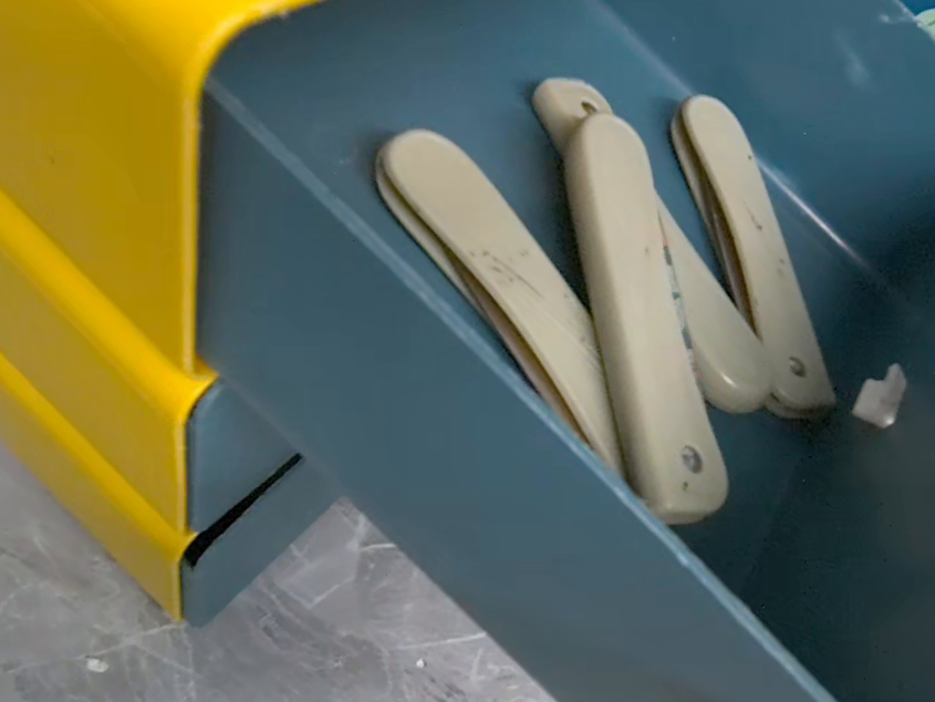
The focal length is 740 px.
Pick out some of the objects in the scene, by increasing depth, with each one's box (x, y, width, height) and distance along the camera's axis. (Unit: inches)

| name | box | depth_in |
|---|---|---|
| white plastic piece | [564, 113, 164, 412] | 6.2 |
| white plastic piece | [852, 363, 55, 66] | 6.6 |
| white plastic piece | [375, 130, 247, 342] | 6.7 |
| white plastic piece | [532, 79, 239, 335] | 7.3 |
| white plastic piece | [672, 95, 163, 322] | 8.7 |

